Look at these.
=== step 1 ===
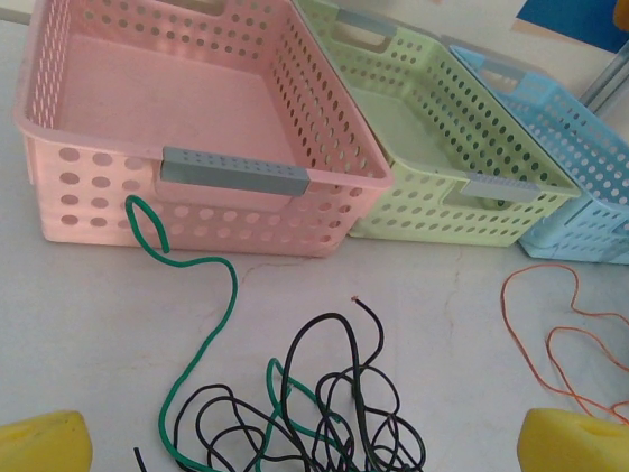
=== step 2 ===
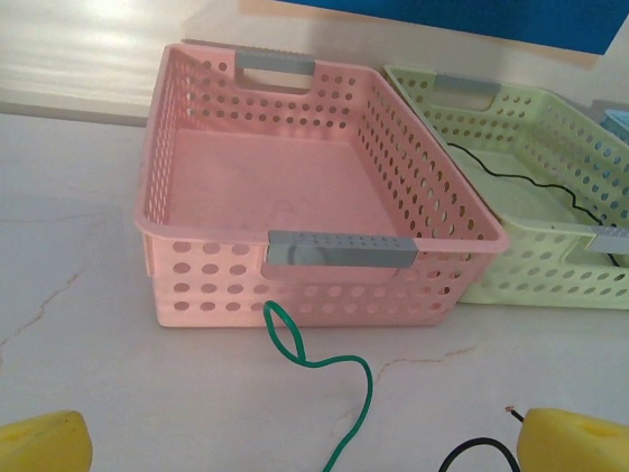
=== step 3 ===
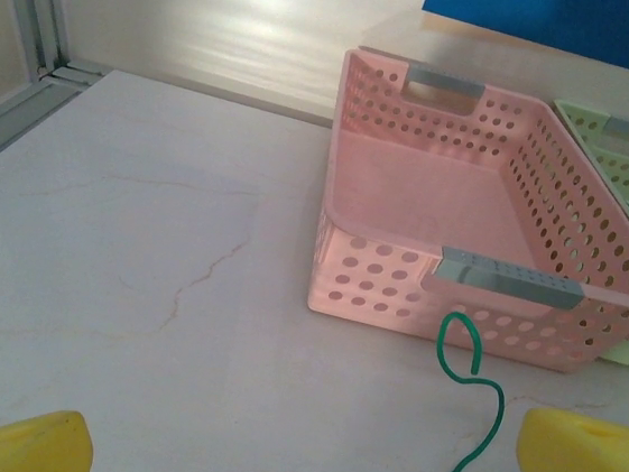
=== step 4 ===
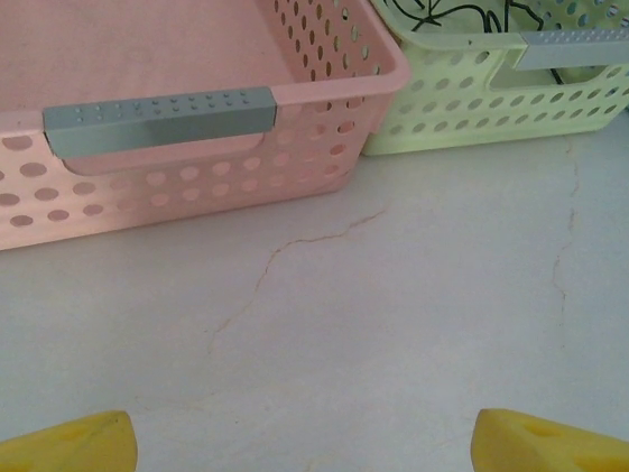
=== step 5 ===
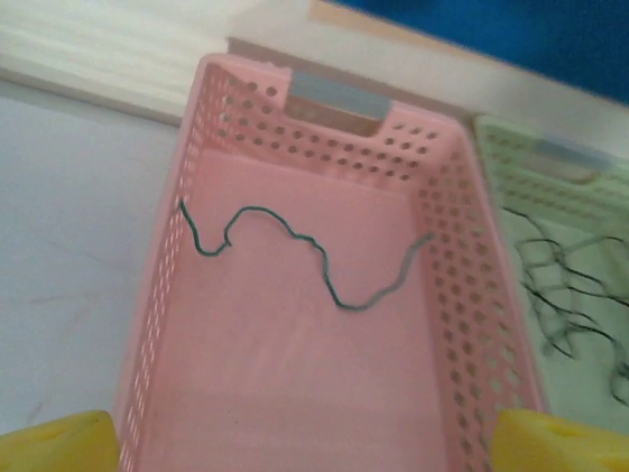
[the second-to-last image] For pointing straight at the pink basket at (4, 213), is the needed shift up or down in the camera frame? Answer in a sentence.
That's a move up.
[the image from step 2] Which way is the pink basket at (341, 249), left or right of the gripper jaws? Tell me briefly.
Easy: right.
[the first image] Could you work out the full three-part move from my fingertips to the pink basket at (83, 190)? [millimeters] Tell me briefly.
Should be 113 mm left, 10 mm up and 151 mm forward.
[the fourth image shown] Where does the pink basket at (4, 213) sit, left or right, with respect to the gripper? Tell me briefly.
My answer: left.
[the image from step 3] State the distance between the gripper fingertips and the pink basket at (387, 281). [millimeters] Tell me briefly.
Close to 168 mm.
